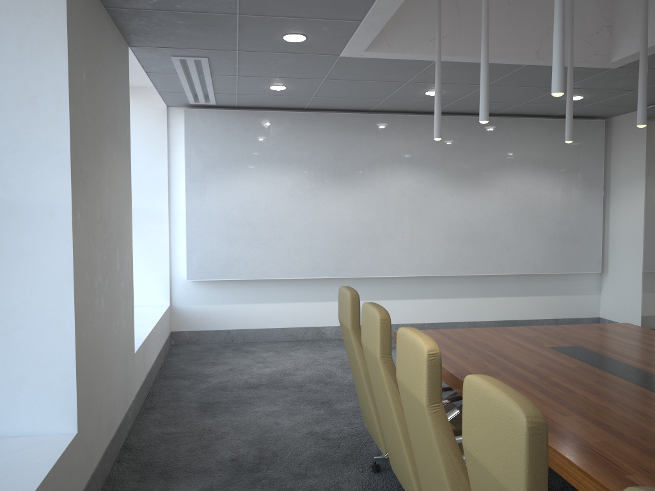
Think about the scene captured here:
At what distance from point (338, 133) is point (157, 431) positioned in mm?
5040

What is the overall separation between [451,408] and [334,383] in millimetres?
2384

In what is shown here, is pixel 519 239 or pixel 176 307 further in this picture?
pixel 519 239

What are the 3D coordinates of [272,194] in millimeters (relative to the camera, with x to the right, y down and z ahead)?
(-814, -758, 8348)

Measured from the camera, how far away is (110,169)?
4.45 m

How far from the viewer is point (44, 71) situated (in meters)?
3.33

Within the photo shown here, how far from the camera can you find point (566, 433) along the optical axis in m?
2.69

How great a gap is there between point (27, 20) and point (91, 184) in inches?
42.2

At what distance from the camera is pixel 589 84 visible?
685cm

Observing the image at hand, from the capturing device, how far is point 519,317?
930cm

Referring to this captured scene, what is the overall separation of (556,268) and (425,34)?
5.14m

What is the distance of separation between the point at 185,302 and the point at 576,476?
6.85 m

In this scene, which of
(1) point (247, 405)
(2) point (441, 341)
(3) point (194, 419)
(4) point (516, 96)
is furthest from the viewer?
(4) point (516, 96)

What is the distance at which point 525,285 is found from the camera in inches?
366

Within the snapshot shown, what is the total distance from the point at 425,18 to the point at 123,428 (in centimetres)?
467

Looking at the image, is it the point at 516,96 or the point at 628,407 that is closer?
the point at 628,407

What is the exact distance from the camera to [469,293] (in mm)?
9139

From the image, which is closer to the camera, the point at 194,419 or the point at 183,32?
the point at 183,32

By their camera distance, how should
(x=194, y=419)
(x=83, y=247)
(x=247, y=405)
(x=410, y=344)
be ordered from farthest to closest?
(x=247, y=405) → (x=194, y=419) → (x=83, y=247) → (x=410, y=344)

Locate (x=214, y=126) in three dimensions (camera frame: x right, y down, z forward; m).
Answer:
(-1.62, -1.72, 8.16)

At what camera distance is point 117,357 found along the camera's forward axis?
4.64 m

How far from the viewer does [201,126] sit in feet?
26.7

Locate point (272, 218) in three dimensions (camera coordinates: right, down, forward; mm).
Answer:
(-807, -392, 8366)
